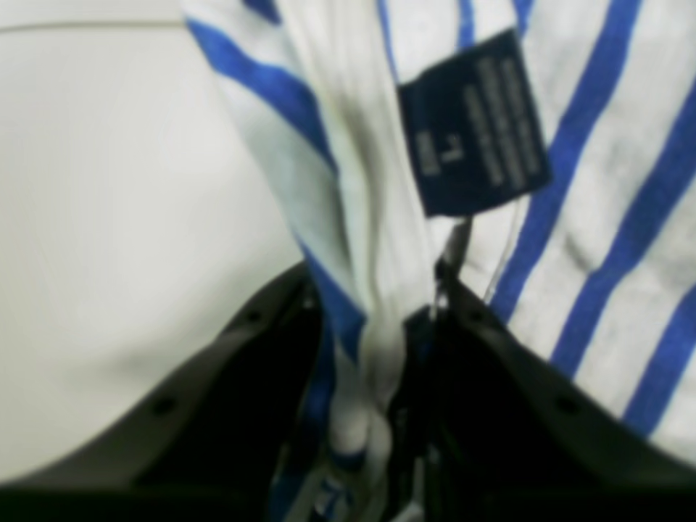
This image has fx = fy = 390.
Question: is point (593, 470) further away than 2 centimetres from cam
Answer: Yes

